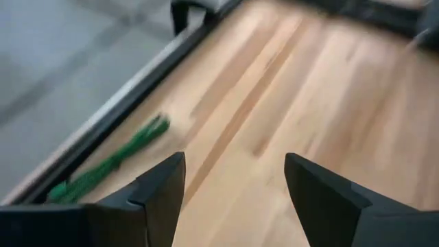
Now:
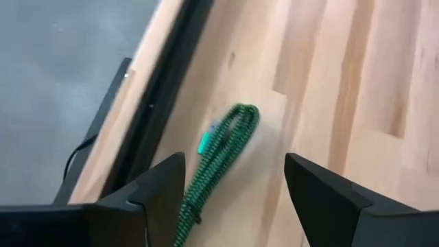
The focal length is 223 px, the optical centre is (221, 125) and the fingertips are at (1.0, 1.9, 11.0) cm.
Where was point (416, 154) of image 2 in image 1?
[264, 170]
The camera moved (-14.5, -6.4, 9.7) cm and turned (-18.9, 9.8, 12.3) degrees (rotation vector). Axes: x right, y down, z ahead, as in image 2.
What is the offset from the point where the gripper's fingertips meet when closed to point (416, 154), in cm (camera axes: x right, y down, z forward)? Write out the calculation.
Same point in image 1: (264, 170)
Lens distortion: small
Corrected for the turn = (264, 170) rotated by (18.9, -9.8, -12.3) degrees = (226, 90)
Parallax in x = 226 - 416 = -190 px
Pixels from centre = 226 - 221 = 5 px
Depth = (focal length · move right - pixels from centre · move ahead) / parallax = (223 · (-14.5) - 5 · 9.7) / (-190) = (-3233.5 - 48.5) / (-190) = -3282 / (-190) = 17.3 cm
Right of the camera ≈ 15.4 cm
Down from the camera ≈ 2.3 cm
Offset = (right, down, depth) - fingertips = (15.4, 2.3, 17.3) - (1.0, 1.9, 11.0) = (14.4, 0.4, 6.3) cm
Between the fingers? no
